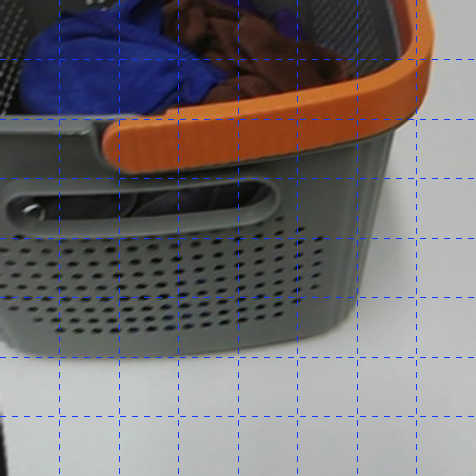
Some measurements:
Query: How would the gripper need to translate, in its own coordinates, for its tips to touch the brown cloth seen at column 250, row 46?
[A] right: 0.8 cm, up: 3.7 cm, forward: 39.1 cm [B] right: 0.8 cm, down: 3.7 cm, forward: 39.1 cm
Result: A
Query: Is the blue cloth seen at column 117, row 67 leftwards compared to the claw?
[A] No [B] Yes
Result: B
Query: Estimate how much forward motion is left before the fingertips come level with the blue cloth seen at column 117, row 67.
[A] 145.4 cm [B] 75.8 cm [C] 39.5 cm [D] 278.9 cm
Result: C
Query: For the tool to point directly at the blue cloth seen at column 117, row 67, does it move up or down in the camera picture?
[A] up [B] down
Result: A
